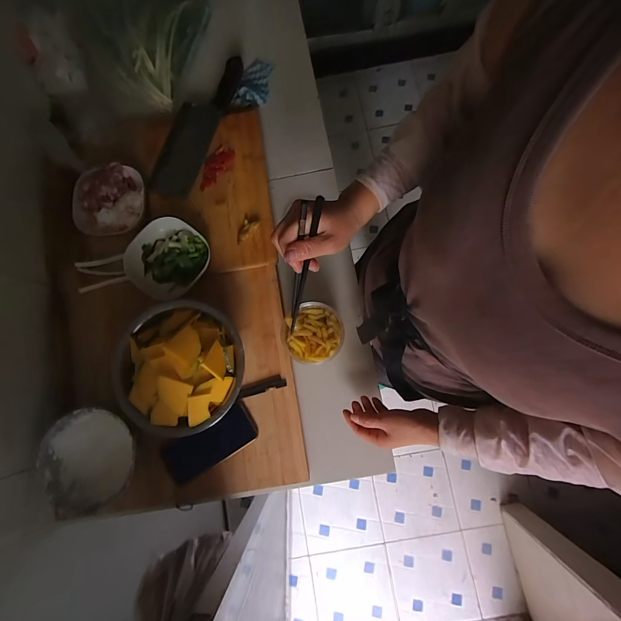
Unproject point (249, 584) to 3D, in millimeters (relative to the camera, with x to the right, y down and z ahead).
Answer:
(-228, 1017, 1160)

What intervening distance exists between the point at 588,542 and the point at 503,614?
418mm

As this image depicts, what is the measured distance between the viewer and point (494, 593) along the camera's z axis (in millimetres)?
1172

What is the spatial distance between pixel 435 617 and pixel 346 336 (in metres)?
1.29

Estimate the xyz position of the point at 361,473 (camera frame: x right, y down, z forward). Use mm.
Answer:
(89, 284, 546)

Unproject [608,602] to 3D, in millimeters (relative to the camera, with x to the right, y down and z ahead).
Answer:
(693, 679, 727)

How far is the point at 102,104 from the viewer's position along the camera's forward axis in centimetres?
72.2

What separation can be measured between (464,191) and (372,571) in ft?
4.80

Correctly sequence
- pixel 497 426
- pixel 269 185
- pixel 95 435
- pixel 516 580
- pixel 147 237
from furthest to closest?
1. pixel 516 580
2. pixel 269 185
3. pixel 147 237
4. pixel 95 435
5. pixel 497 426

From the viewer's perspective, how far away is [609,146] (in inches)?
6.35

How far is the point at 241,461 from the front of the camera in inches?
21.26

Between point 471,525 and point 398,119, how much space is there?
6.105 feet

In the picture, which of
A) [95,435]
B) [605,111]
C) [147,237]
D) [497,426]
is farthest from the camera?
[147,237]

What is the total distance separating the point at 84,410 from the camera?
52.6 centimetres

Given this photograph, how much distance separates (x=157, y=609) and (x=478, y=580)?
1.28m

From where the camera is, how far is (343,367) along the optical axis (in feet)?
1.88

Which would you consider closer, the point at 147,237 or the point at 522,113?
the point at 522,113

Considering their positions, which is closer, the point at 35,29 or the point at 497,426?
the point at 497,426

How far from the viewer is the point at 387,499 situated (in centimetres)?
124.2

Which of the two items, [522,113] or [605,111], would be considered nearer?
[605,111]

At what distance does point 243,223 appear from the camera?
1.982 feet

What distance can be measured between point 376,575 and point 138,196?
1.50 metres

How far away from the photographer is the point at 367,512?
4.076 ft
